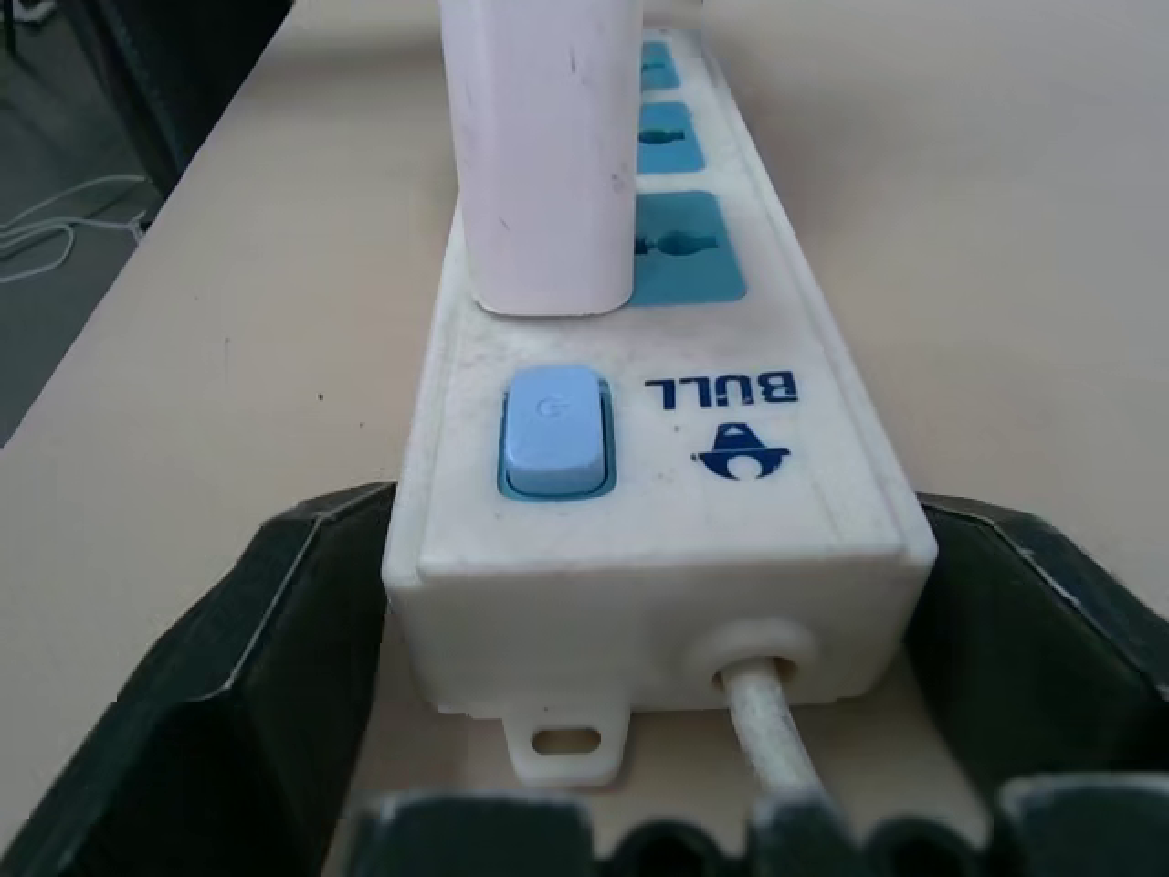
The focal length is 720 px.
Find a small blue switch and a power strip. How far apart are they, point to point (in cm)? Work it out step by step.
Small blue switch: at (554, 412), depth ≈ 8.2 cm
Power strip: at (654, 494), depth ≈ 7.7 cm
Difference in the image plane ≈ 1.4 cm
Depth difference = 8.2 − 7.7 = 0.5 cm
Straight-line distance = √(difference in the image plane² + depth difference²) = √(1.4² + 0.5²) = 1.5 cm
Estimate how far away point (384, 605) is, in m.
0.09
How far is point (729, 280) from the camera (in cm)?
10.4
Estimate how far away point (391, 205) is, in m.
0.20
